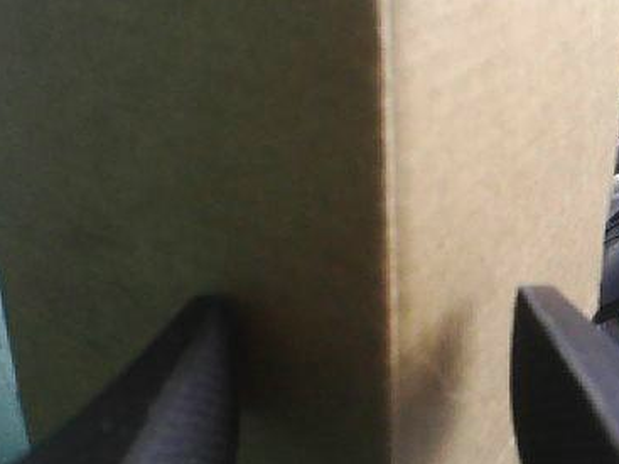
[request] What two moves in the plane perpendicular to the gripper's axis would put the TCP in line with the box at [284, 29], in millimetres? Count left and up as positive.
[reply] +11, +50
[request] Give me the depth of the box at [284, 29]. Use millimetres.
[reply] 92
